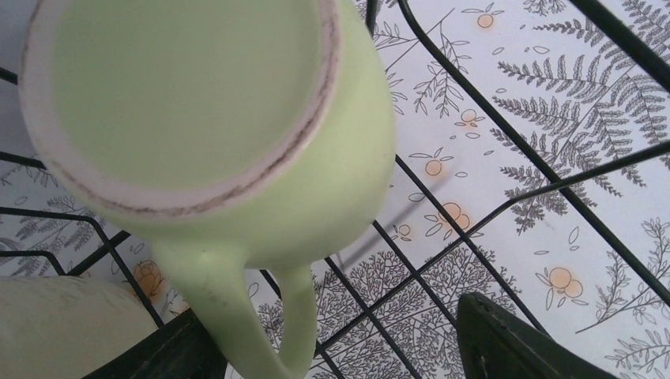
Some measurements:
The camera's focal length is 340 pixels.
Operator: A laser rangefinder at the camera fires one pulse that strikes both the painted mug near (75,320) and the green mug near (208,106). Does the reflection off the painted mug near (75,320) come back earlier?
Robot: no
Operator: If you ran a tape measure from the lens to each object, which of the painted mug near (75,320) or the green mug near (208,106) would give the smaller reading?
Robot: the green mug
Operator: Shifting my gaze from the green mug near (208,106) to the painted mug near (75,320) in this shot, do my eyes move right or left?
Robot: left
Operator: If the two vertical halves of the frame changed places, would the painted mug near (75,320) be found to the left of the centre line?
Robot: no
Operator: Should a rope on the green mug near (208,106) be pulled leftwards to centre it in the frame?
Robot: no
